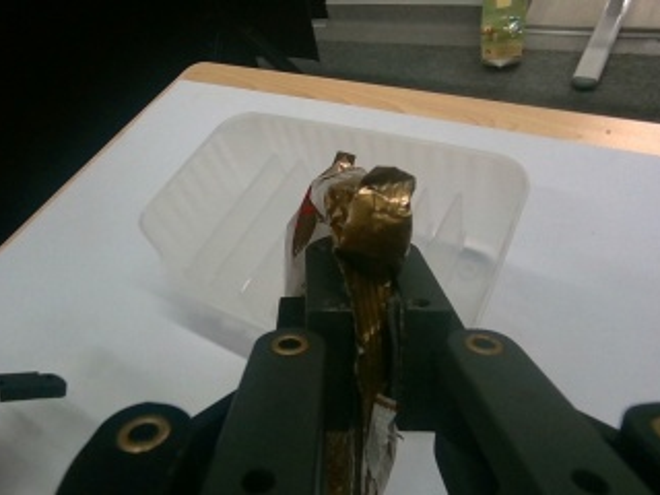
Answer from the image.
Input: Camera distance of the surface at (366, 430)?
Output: 0.083 metres
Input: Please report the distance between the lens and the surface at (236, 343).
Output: 0.342 metres
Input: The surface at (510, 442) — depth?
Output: 0.052 metres
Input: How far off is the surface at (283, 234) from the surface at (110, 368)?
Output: 0.177 metres
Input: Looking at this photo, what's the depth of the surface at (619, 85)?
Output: 1.334 metres
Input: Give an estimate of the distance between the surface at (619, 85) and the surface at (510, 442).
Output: 1.609 metres
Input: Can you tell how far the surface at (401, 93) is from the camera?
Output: 0.505 metres
